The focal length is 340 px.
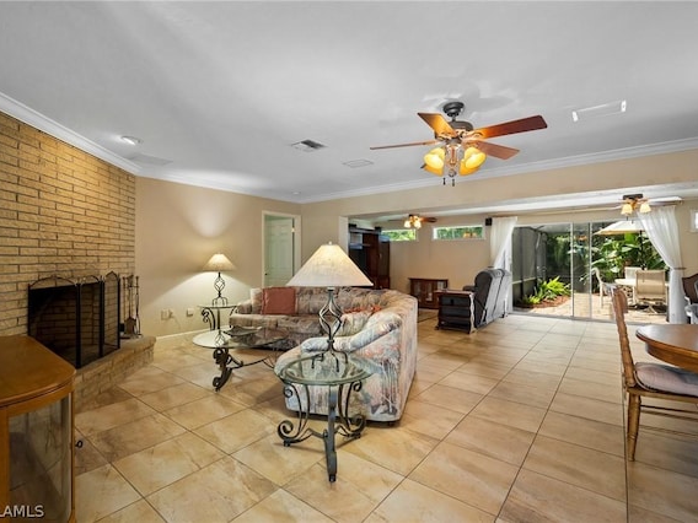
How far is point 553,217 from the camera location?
7.34 m

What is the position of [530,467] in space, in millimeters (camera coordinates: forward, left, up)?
(2121, -1145, -1300)

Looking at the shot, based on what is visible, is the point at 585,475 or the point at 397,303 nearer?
the point at 585,475

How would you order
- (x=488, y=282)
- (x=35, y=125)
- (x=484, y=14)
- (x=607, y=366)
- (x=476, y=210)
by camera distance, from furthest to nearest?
(x=476, y=210)
(x=488, y=282)
(x=607, y=366)
(x=35, y=125)
(x=484, y=14)

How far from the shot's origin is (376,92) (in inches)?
101

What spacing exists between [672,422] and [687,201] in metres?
5.58

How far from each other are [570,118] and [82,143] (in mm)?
4815

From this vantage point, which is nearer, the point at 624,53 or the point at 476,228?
the point at 624,53

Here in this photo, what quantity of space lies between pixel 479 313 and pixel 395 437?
13.6ft

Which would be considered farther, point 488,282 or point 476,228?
point 476,228

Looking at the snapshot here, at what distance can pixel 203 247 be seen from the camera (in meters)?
5.31

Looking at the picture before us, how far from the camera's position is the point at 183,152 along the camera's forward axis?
13.0ft

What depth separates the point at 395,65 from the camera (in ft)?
7.26

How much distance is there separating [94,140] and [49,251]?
124 cm

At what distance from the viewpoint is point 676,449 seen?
7.51 feet

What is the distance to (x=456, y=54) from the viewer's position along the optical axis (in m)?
2.10

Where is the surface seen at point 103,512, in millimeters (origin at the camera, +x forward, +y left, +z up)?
(1744, 1267, -1299)

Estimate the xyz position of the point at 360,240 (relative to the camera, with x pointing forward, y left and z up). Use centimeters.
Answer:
(854, -30, 55)

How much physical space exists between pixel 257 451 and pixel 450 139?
8.73 ft

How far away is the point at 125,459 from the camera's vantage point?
2187 millimetres

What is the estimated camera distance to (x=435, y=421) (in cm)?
270

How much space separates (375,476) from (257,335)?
7.83 feet

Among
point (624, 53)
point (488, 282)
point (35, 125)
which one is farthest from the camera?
point (488, 282)
